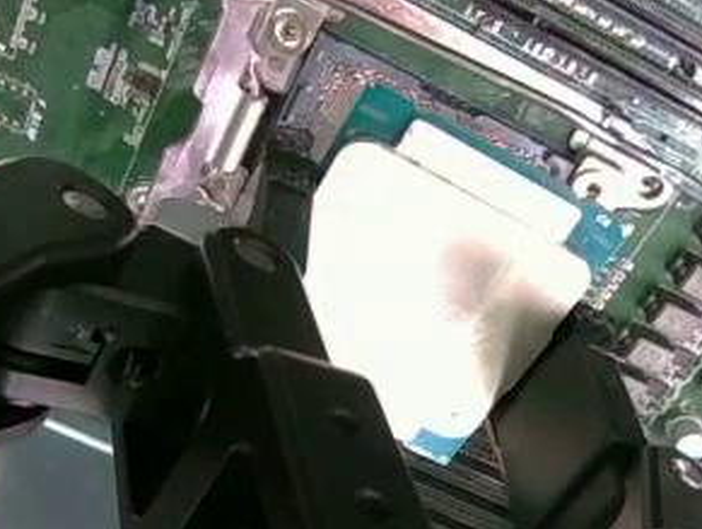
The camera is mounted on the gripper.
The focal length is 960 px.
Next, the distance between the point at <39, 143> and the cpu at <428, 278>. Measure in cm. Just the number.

10.9

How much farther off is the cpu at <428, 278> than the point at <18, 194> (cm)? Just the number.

4.4

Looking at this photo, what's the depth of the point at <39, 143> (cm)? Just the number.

21.2

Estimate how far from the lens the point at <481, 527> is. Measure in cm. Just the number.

24.7

